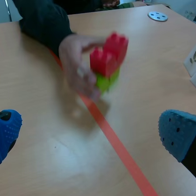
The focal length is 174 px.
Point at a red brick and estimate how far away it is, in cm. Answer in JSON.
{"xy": [110, 54], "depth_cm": 26.3}
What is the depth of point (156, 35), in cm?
52.0
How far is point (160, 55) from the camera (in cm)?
46.2
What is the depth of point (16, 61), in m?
0.391
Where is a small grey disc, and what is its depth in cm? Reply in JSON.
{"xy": [157, 16], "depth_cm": 58.9}
